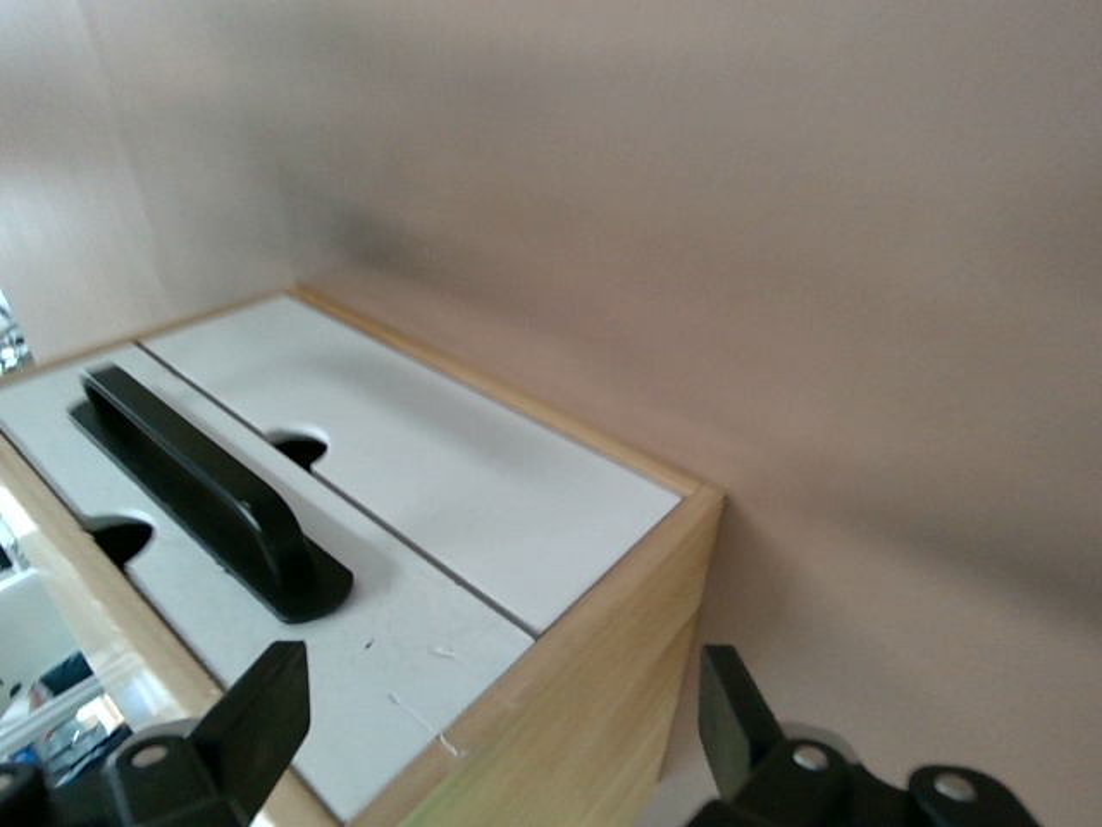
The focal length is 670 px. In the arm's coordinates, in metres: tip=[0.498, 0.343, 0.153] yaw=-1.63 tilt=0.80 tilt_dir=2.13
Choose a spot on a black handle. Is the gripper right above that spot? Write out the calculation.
Black handle: at (266, 534)
Spot straight below the gripper: (766, 415)
Error right in the image ≈ -0.108 m
Error up in the image ≈ -0.015 m
Image right, in the arm's axes = (cos(yaw), sin(yaw)) = (cos(-1.63), sin(-1.63)) = (-0.059, -0.998)
Image up, in the arm's axes = (-sin(yaw), cos(yaw)) = (0.998, -0.059)
Move = error right * image right + error up * image up = -0.108 * (-0.059, -0.998) + (-0.015) * (0.998, -0.059) = (-0.009, 0.109) m
Goal = tip + move = (0.498, 0.343) + (-0.009, 0.109) = (0.489, 0.452) m
Length of the move = sqrt((-0.009)^2 + 0.109^2) = 0.109 m
Lined up (within 0.02 m)? 0.109 >= 0.02, so no
